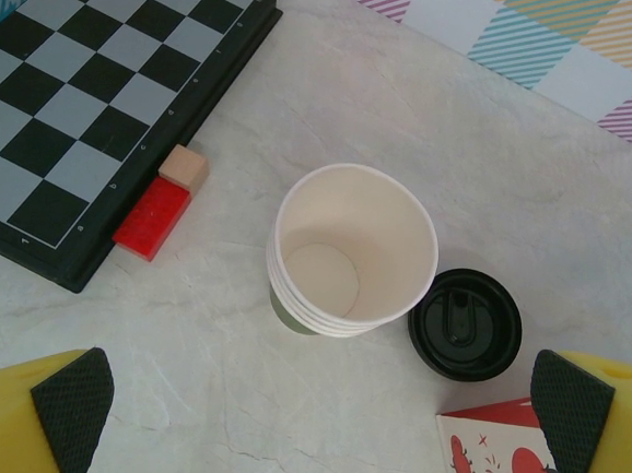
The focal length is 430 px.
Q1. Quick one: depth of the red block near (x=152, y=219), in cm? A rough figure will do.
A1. about 35 cm

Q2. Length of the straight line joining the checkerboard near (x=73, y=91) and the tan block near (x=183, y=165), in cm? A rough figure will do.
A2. about 11 cm

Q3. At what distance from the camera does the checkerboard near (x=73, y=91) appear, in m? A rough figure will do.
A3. about 0.35 m

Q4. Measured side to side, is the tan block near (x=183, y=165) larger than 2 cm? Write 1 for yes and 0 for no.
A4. 1

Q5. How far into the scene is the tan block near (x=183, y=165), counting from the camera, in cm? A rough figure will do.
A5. about 36 cm

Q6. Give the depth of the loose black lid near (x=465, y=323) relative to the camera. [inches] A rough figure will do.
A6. about 14 in

